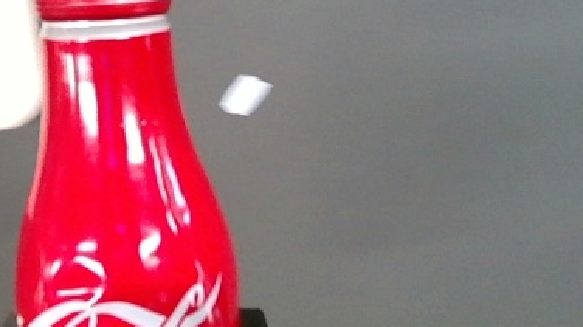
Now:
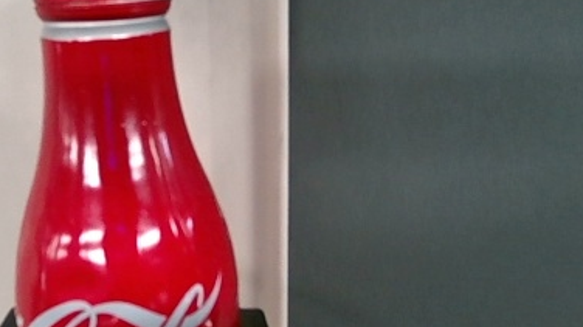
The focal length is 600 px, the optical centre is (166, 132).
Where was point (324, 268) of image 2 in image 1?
hidden
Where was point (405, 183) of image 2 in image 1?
out of view
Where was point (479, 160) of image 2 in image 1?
out of view
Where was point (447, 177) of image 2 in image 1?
out of view
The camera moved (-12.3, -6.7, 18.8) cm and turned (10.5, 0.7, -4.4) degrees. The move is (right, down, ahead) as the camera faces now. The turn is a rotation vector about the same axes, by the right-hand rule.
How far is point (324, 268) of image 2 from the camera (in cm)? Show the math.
Match in image 1: hidden, so can't triangulate
Estimated depth ≈ 22.3 cm
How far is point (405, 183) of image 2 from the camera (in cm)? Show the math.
Match in image 1: out of view, so can't triangulate
Estimated depth ≈ 22.0 cm
